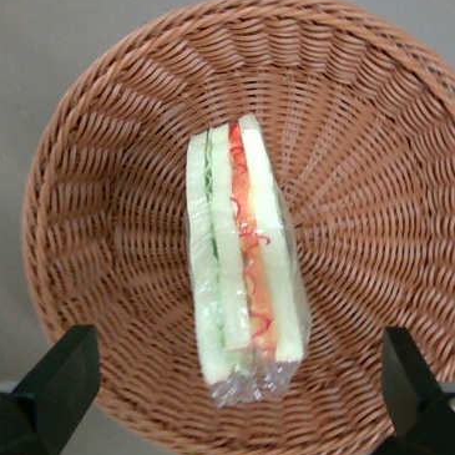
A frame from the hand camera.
**Question:** On which side should I place a label so it stays clear of the basket near (x=402, y=186), left or right? Answer in JSON.
**Answer:** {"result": "left"}

**Question:** Which side, right or left, should the arm veer to deliberately nudge the basket near (x=402, y=186)? Answer in JSON.
**Answer:** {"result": "right"}

